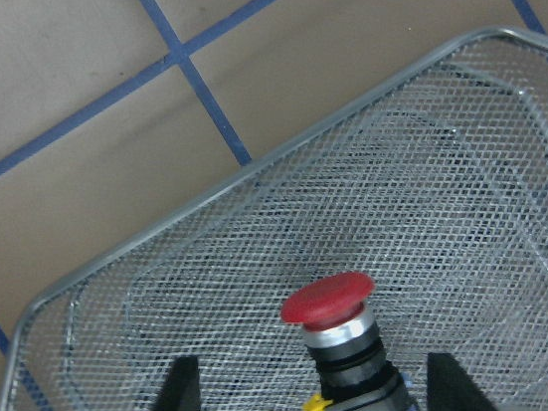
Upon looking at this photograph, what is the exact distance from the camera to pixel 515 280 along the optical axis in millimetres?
332

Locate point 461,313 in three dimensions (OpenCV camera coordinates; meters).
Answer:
(0.136, 0.079, 0.334)

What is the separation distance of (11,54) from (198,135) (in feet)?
0.52

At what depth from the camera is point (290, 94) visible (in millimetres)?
351

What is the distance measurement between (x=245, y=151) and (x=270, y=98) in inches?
1.76

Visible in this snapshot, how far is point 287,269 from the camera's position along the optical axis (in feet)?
1.12

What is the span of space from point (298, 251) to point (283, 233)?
0.02 metres

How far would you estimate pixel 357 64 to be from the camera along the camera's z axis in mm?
348

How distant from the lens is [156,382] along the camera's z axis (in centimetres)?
35.6

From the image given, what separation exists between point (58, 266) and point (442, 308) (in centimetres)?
29.2

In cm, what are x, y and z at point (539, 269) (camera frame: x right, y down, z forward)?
(19.2, 4.6, 33.3)

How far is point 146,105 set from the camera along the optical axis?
355 mm

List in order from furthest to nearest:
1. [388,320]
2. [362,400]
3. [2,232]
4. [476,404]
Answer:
[2,232]
[388,320]
[362,400]
[476,404]

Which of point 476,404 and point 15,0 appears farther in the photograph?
point 15,0

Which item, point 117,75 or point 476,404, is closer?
point 476,404

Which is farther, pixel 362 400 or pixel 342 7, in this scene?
pixel 342 7

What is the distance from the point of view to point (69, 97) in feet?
1.17

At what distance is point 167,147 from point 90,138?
0.198ft

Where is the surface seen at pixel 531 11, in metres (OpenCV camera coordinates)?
(0.193, -0.145, 0.343)

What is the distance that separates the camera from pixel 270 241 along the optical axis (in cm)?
34.4

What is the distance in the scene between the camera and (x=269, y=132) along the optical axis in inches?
13.86

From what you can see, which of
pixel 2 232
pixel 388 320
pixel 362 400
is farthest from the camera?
pixel 2 232
